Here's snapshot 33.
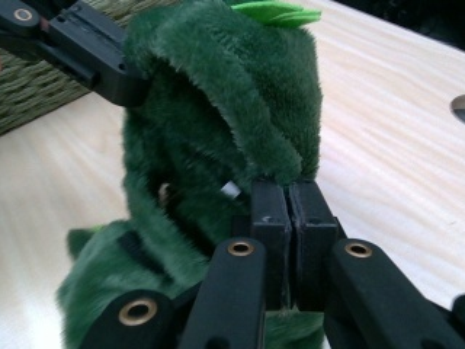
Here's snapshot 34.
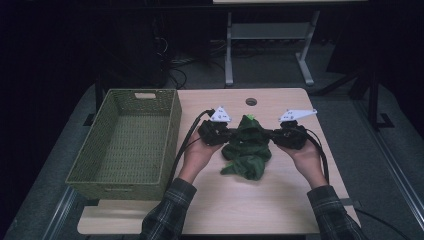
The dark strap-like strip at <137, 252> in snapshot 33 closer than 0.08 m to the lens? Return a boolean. false
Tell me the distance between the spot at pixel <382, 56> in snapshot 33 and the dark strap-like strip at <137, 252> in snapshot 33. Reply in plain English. The dark strap-like strip at <137, 252> in snapshot 33 lies at a distance from the spot at pixel <382, 56> in snapshot 33 of about 0.341 m.
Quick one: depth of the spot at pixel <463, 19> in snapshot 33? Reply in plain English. As far as I can tell, the spot at pixel <463, 19> in snapshot 33 is 1.470 m from the camera.
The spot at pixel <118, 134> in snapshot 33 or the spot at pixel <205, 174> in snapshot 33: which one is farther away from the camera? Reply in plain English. Of the spot at pixel <118, 134> in snapshot 33 and the spot at pixel <205, 174> in snapshot 33, the more distant from the viewpoint is the spot at pixel <118, 134> in snapshot 33.
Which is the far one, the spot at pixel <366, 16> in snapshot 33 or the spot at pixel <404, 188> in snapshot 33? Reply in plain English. Between the spot at pixel <366, 16> in snapshot 33 and the spot at pixel <404, 188> in snapshot 33, the one lying at greater depth is the spot at pixel <366, 16> in snapshot 33.
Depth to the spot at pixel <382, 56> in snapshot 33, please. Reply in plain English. As far as I can tell, the spot at pixel <382, 56> in snapshot 33 is 0.344 m from the camera.
